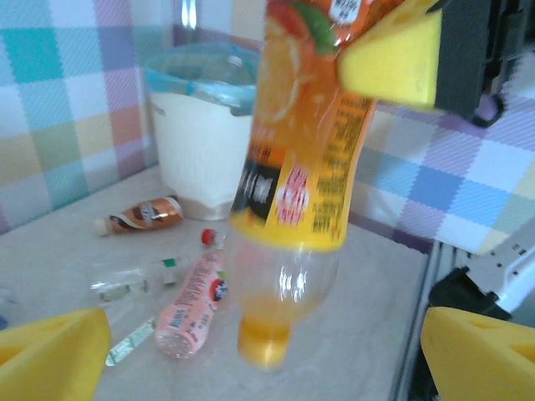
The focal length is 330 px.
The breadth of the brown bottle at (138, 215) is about 0.051 meters.
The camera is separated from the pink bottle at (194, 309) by 0.452 meters.
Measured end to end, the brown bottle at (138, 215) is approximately 0.164 meters.
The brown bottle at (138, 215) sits 0.638 meters from the camera.
